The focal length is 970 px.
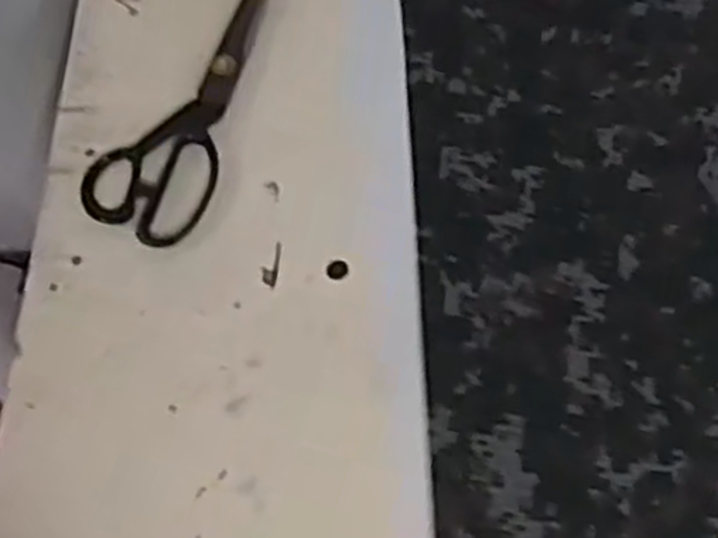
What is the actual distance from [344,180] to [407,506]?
21.5 cm

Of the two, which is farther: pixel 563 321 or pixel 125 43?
pixel 125 43

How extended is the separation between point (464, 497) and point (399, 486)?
0.037 meters

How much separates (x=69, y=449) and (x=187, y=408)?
0.065 m

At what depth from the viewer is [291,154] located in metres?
0.648

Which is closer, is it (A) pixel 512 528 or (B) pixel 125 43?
(A) pixel 512 528

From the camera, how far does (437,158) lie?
0.640 metres

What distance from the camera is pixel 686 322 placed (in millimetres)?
578

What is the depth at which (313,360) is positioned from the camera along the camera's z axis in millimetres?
591

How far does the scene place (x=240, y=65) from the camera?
67.6 centimetres

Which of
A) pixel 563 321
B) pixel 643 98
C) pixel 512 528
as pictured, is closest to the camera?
pixel 512 528

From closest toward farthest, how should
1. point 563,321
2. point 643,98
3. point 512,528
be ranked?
1. point 512,528
2. point 563,321
3. point 643,98

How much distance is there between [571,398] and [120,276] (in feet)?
0.931

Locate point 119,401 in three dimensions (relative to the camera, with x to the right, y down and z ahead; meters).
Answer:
(-0.134, 0.075, 0.582)

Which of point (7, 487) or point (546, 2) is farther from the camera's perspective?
point (546, 2)

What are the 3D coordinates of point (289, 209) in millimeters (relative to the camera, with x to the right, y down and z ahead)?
(-43, -38, 631)

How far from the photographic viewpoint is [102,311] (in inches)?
23.85

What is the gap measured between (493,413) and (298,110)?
0.804 feet

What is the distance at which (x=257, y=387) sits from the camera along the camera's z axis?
0.588m

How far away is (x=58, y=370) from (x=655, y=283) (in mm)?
359

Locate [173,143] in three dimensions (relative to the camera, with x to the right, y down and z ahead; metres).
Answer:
(-0.118, -0.082, 0.646)

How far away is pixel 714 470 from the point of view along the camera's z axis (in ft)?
1.760

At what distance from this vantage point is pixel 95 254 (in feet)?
2.062
